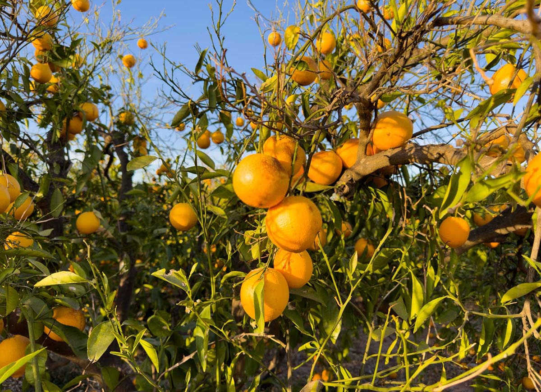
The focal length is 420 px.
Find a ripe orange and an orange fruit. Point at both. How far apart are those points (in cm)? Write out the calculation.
Ripe orange: pixel (260, 180), depth ~ 54.0 cm
Orange fruit: pixel (293, 223), depth ~ 55.2 cm
Difference across the image ~ 7.0 cm
Depth difference = 55.2 - 54.0 = 1.2 cm
Straight-line distance = sqrt(difference across the image**2 + depth difference**2) = sqrt(7.0**2 + 1.2**2) = 7.1 cm
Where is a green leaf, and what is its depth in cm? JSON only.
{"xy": [202, 337], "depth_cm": 61.8}
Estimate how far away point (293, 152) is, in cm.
65.3
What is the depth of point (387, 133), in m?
0.667
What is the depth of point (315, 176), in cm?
71.2
